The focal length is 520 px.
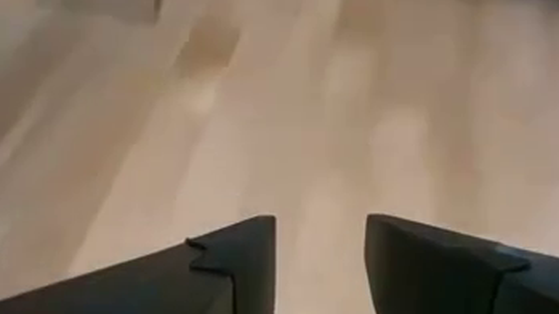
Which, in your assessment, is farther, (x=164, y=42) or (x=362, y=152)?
(x=164, y=42)

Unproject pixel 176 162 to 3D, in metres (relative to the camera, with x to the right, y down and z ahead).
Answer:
(-0.082, 0.004, 0.412)

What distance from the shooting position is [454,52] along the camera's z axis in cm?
60.5

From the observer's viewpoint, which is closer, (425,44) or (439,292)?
(439,292)

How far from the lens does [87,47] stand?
511mm

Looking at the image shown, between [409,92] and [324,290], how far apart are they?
264mm

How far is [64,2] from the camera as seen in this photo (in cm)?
56.4

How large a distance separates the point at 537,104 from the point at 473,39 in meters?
0.13

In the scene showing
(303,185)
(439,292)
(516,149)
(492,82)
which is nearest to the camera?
(439,292)

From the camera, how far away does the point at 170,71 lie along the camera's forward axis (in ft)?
1.64

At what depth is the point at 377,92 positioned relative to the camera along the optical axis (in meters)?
0.53

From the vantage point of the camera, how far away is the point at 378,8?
657 millimetres

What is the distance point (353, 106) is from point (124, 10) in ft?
0.91

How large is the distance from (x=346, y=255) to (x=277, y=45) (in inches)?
10.74

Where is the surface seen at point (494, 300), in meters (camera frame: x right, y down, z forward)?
(0.026, 0.017, 0.063)

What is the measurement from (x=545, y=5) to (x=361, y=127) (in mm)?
451

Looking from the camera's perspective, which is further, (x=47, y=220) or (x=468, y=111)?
(x=468, y=111)

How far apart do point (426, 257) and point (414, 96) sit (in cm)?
46.8

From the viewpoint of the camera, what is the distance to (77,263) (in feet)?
1.09

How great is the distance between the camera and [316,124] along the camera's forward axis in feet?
1.55

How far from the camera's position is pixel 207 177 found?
40.5cm

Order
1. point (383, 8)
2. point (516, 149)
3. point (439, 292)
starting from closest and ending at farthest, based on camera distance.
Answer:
point (439, 292), point (516, 149), point (383, 8)

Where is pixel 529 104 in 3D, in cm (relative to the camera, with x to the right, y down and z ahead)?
(26.3, -5.5, 54.8)
